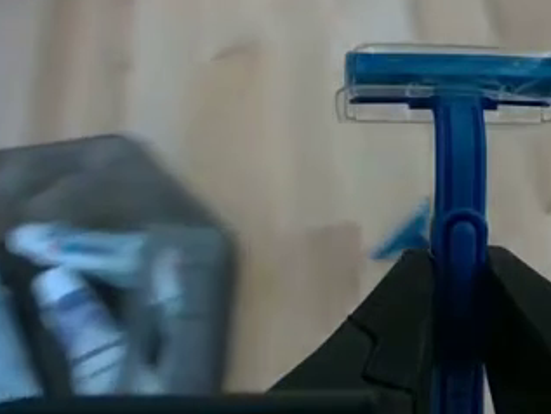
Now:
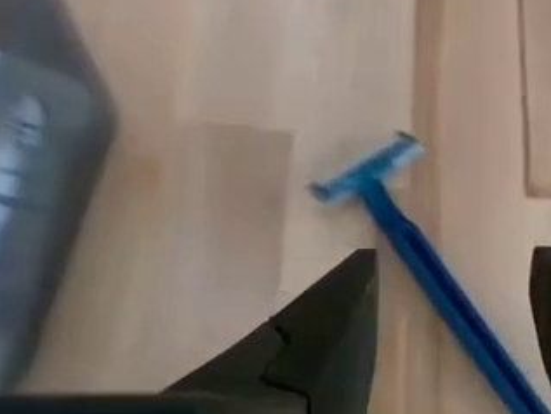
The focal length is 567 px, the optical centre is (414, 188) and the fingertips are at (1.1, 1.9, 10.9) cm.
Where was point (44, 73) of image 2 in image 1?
[190, 230]
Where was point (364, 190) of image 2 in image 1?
[413, 246]
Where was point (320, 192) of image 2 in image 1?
[379, 256]
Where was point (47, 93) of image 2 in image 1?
[193, 242]
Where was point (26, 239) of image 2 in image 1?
[195, 340]
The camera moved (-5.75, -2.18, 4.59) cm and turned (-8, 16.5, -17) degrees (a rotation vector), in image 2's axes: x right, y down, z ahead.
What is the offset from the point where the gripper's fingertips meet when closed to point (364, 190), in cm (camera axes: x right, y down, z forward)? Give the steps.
In image 1: (413, 246)
Lens distortion: small
With the camera's turn undone = (413, 246) rotated by (8, -16.5, 17) degrees = (242, 140)
Shift in x = 242 - 364 = -122 px
Pixels from centre = 242 - 414 = -172 px
Depth = (focal length * move right - pixels from centre * move ahead) / shift = (567 * (-5.75) - (-172) * 4.59) / (-122) = (-3260.25 - (-789.48)) / (-122) = -2470.77 / (-122) = 20.3 cm
Right of the camera = (x - centre x) * depth / focal length = (364 - 414) * 20.3 / 567 = -1.8 cm
Down from the camera = (y - centre y) * depth / focal length = (190 - 188) * 20.3 / 567 = 0.1 cm
From the fingertips = (right, down, depth) - fingertips = (-1.8, 0.1, 20.3) - (1.1, 1.9, 10.9) = (-2.9, -1.8, 9.4) cm
Between the fingers? no
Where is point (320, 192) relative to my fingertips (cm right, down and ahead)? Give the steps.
In image 1: (379, 256)
Lens distortion: small
With the camera's turn undone = (379, 256) rotated by (8, -16.5, 17) degrees = (202, 140)
Shift in x = 202 - 320 = -118 px
Pixels from centre = 202 - 414 = -212 px
Depth = (focal length * move right - pixels from centre * move ahead) / shift = (567 * (-5.75) - (-212) * 4.59) / (-118) = (-3260.25 - (-973.08)) / (-118) = -2287.17 / (-118) = 19.4 cm
Right of the camera = (x - centre x) * depth / focal length = (320 - 414) * 19.4 / 567 = -3.2 cm
Down from the camera = (y - centre y) * depth / focal length = (192 - 188) * 19.4 / 567 = 0.1 cm
From the fingertips = (right, down, depth) - fingertips = (-3.2, 0.1, 19.4) - (1.1, 1.9, 10.9) = (-4.3, -1.8, 8.5) cm
Between the fingers? no
